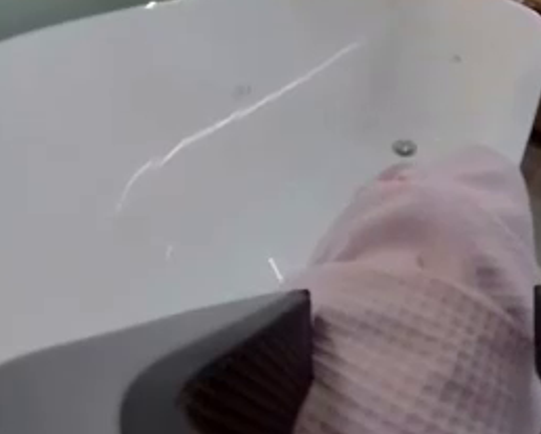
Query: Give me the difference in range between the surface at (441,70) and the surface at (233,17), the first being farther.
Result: Approximately 10.4 centimeters.
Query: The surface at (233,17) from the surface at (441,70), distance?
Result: It's about 55.8 centimeters.
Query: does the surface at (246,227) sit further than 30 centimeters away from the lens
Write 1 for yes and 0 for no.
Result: 1
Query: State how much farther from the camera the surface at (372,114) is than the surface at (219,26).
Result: Around 23.5 centimeters, I think.
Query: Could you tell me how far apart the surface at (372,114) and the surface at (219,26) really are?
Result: Around 47.5 centimeters.
